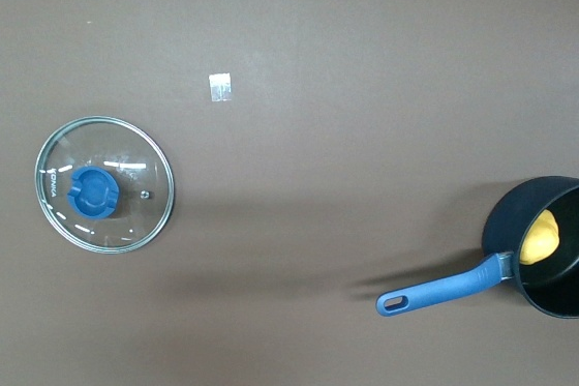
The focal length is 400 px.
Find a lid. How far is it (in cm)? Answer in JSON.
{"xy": [104, 199], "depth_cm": 45.9}
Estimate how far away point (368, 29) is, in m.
0.459
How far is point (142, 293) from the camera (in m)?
0.548
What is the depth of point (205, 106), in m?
0.479
